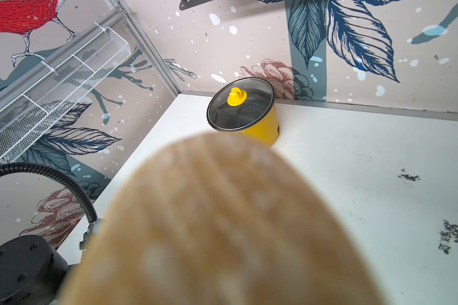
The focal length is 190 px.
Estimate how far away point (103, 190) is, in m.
0.670
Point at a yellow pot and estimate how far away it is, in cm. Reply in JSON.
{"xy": [241, 109], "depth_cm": 42.9}
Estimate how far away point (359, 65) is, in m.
0.425
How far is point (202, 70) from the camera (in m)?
0.719
